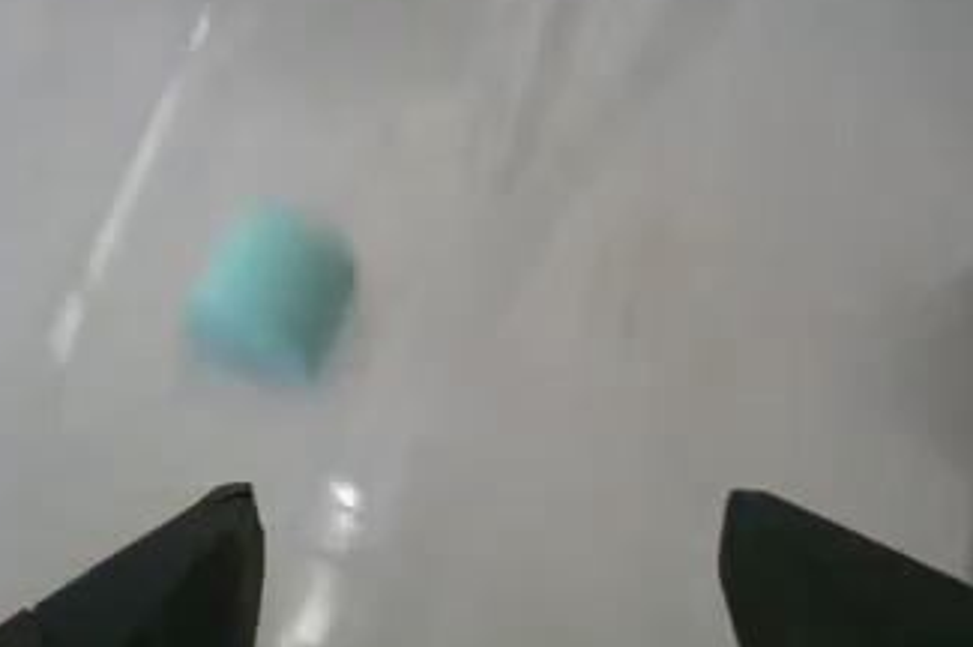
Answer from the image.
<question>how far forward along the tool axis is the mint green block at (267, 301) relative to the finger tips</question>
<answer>13.5 cm</answer>
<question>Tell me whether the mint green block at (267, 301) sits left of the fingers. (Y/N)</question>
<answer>Y</answer>
